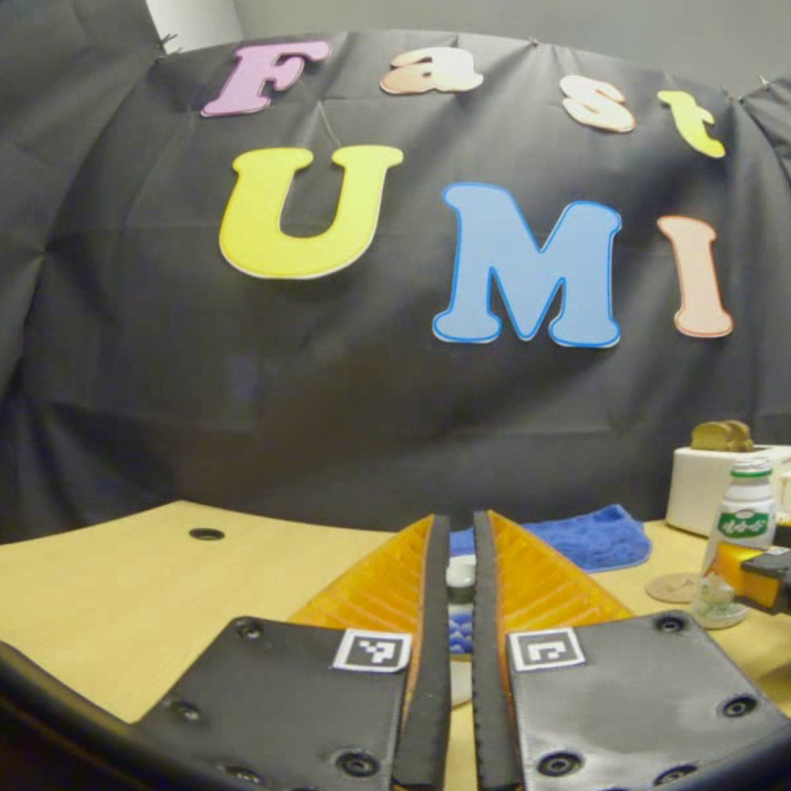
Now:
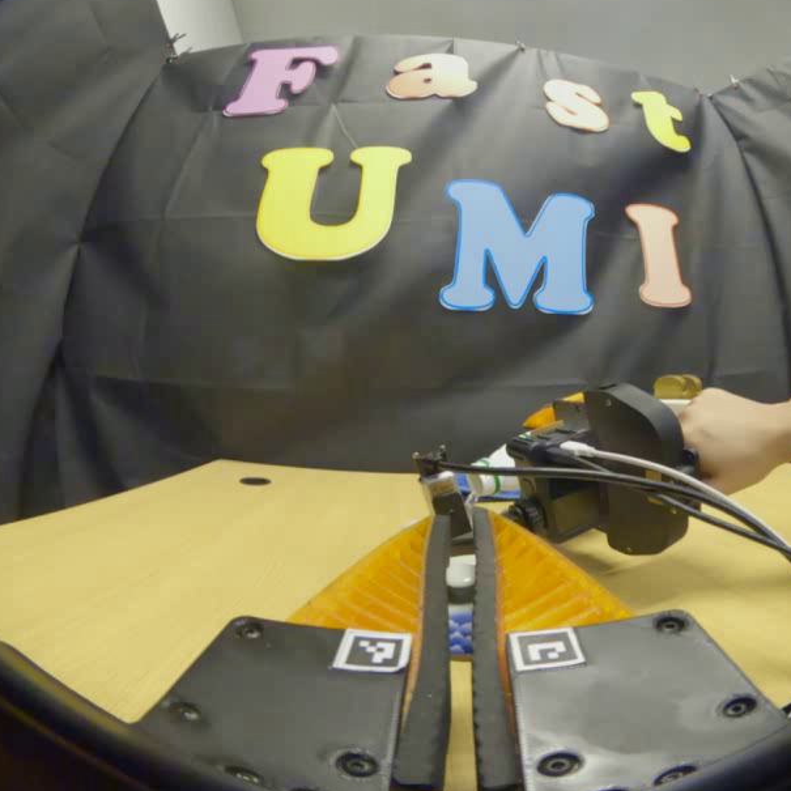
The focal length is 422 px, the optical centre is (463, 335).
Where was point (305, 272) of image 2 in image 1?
[273, 292]
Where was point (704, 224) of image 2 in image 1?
[743, 240]
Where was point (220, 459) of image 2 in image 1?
[180, 500]
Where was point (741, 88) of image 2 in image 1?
[774, 89]
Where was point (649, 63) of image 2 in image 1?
[673, 63]
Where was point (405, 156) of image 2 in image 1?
[396, 156]
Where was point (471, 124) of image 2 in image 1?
[476, 122]
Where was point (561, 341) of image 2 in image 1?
[582, 380]
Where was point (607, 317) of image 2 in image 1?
[636, 349]
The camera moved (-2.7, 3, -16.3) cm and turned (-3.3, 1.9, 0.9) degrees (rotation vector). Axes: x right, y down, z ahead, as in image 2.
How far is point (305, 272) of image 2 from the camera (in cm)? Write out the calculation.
Same point in image 1: (273, 292)
Lens distortion: too large to triangulate
Depth ≈ 82.2 cm
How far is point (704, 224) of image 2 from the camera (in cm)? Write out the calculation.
Same point in image 1: (743, 240)
Lens distortion: too large to triangulate
Depth ≈ 98.2 cm
